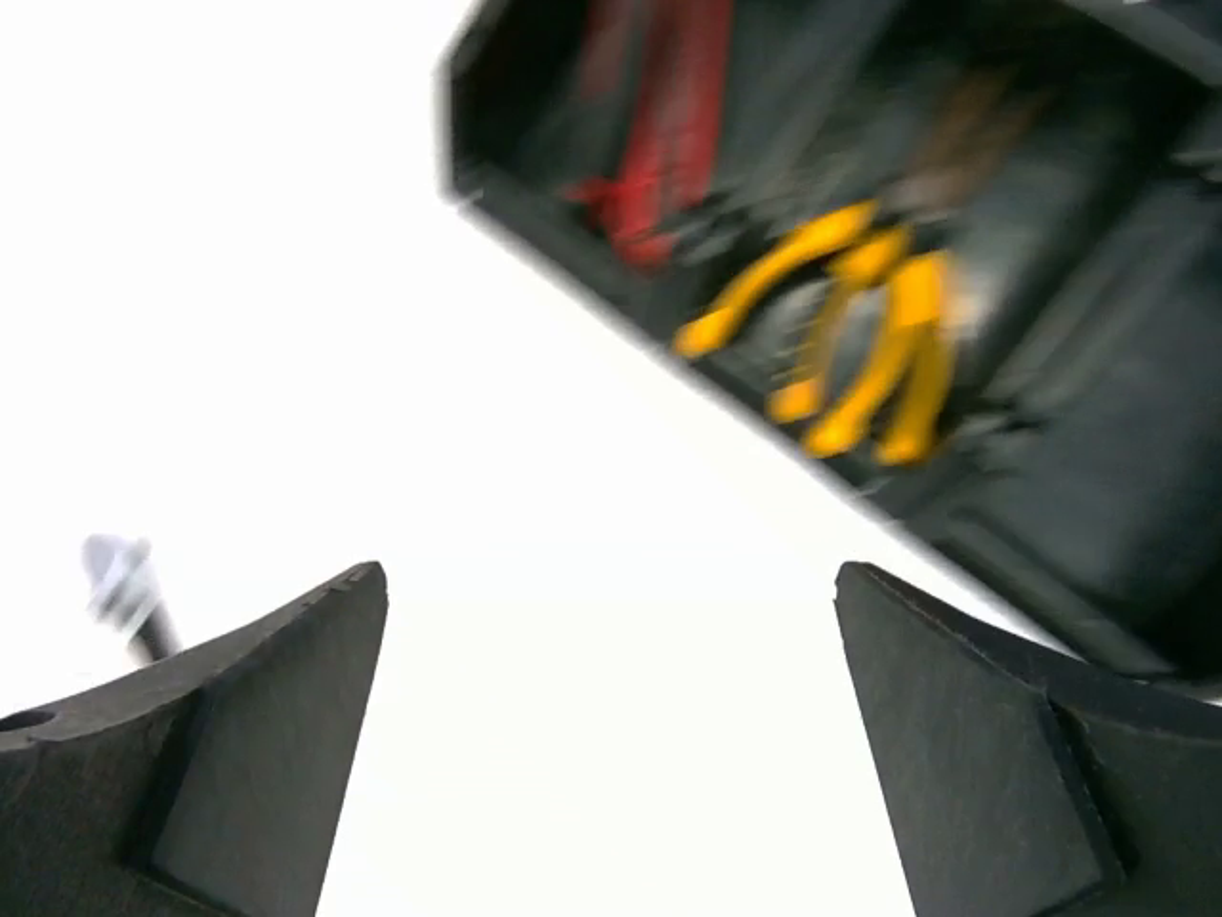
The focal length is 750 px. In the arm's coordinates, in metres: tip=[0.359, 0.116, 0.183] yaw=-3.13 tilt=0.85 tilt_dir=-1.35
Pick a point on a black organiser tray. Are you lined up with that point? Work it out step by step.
Black organiser tray: at (1127, 478)
Where the gripper would land if lowered straight down: (713, 506)
Error right in the picture ≈ 0.168 m
Error up in the picture ≈ 0.012 m
Picture right, in the arm's axes = (cos(yaw), sin(yaw)) = (cos(-3.13), sin(-3.13)) = (-1.000, -0.012)
Picture up, in the arm's axes = (-sin(yaw), cos(yaw)) = (0.012, -1.000)
Move = error right · picture right + error up · picture up = 0.168 · (-1.000, -0.012) + 0.012 · (0.012, -1.000) = (-0.168, -0.014) m
Target = tip + move = (0.359, 0.116) + (-0.168, -0.014) = (0.191, 0.102) m
Length of the move = √((-0.168)² + (-0.014)²) = 0.169 m
Lined up (within 0.02 m)? 0.169 ≥ 0.02, so no
